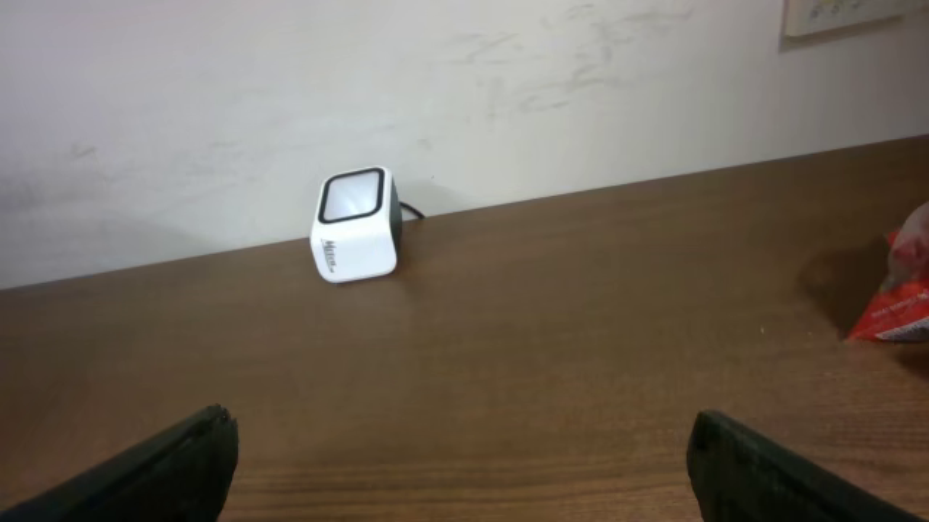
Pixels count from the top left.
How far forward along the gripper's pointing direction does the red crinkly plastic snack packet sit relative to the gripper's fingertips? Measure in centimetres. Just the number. 18.2
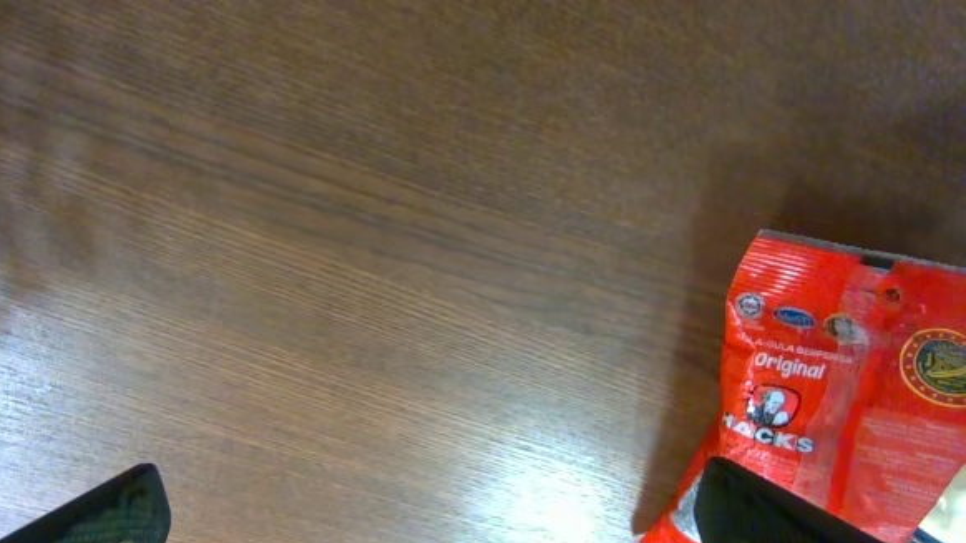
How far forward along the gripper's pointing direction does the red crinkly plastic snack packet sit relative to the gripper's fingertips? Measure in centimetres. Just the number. 9.2
